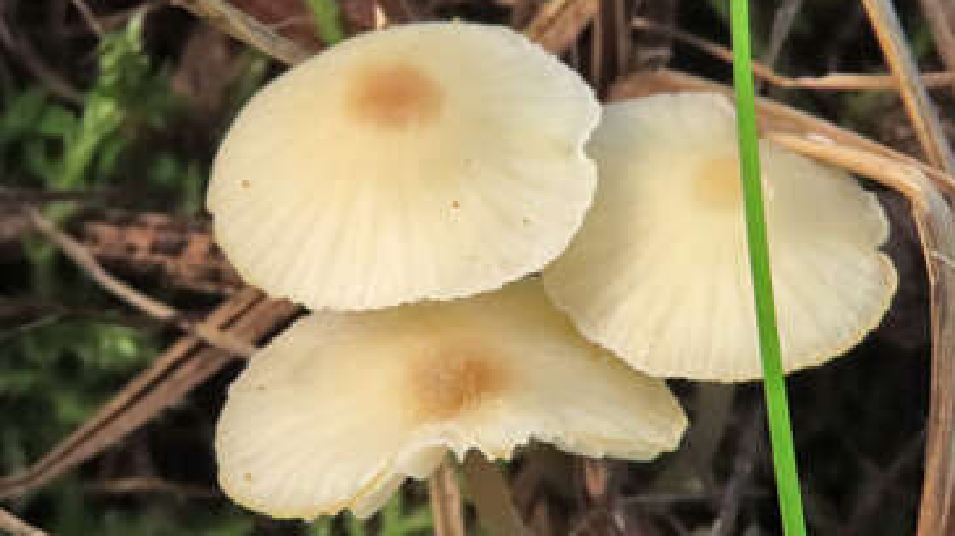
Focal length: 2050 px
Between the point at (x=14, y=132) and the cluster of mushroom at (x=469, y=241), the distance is 4.9 centimetres.
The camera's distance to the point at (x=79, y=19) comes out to 15.6 centimetres.
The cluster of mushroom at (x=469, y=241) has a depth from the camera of 12.1 centimetres.
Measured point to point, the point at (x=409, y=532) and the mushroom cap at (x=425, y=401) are 2.3 centimetres apart.
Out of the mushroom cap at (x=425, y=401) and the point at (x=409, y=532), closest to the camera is the mushroom cap at (x=425, y=401).
